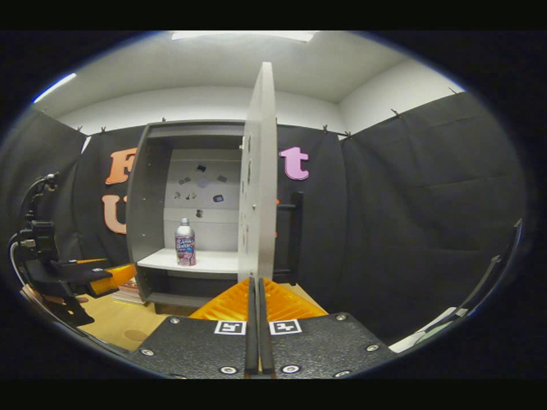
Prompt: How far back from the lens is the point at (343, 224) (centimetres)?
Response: 125 centimetres

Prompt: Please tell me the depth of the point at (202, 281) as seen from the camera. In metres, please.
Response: 0.82 metres

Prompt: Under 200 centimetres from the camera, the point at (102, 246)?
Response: Yes

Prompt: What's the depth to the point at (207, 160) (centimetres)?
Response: 85 centimetres

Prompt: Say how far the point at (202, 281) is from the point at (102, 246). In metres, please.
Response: 0.78 metres

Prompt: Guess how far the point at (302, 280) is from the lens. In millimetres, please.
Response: 1133 millimetres

